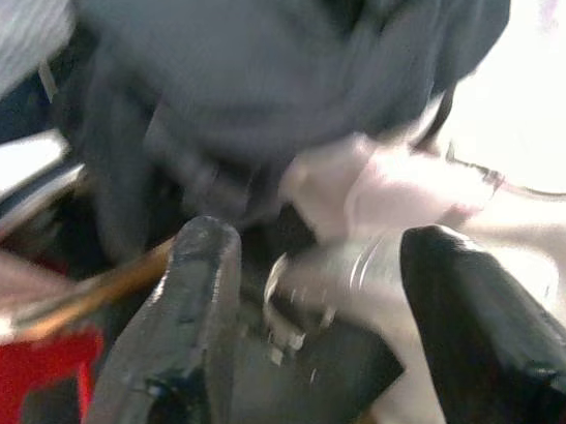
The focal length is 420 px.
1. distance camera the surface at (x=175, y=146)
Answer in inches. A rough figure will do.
Along the camera's viewing axis, the surface at (x=175, y=146) is 7 inches out.
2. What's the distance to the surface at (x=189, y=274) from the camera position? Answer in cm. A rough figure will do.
From the viewpoint of this photo, the surface at (x=189, y=274) is 7 centimeters away.
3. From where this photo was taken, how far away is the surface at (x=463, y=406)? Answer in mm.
From where the picture was taken, the surface at (x=463, y=406) is about 70 millimeters away.
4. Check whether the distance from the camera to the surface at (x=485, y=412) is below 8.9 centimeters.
Yes.
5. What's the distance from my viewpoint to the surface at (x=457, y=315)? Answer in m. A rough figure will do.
The camera is separated from the surface at (x=457, y=315) by 0.07 meters.
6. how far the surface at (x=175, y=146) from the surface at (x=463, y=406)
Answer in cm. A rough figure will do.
Measured in 3D, the distance from the surface at (x=175, y=146) to the surface at (x=463, y=406) is 14 centimeters.
